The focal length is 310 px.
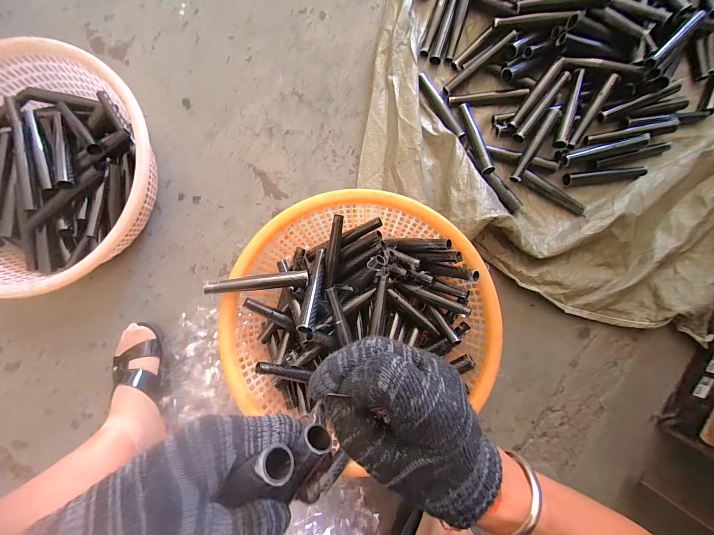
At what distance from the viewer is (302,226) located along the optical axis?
19.83 inches

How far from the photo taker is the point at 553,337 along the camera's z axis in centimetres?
56.4

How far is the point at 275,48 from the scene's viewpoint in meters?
0.618

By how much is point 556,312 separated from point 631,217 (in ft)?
0.672

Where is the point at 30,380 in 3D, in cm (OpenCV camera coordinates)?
(-61.0, 21.2, 57.7)

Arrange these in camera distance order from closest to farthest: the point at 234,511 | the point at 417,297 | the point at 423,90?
the point at 234,511
the point at 417,297
the point at 423,90

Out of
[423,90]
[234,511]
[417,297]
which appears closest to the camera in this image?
[234,511]

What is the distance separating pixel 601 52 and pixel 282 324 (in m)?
0.750

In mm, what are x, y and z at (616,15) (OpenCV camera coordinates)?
(455, -442, 541)

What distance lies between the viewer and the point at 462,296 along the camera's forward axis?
19.20 inches

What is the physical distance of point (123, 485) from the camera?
15.5cm

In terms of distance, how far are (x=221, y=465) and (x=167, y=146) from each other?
631mm

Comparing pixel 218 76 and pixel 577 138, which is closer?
pixel 577 138

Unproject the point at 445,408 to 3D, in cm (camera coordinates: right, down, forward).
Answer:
(4.6, 7.4, 16.2)

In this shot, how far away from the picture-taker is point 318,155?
0.603 metres

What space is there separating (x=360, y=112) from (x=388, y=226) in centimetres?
24.7

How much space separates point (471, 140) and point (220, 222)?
49.9 cm

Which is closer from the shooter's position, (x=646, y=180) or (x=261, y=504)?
(x=261, y=504)

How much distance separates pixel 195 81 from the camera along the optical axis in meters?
0.618

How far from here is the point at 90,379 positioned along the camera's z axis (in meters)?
0.584

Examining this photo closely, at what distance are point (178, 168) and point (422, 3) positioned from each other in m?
0.573

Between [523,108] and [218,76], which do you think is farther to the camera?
[218,76]

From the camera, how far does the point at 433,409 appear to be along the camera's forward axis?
16.0 centimetres
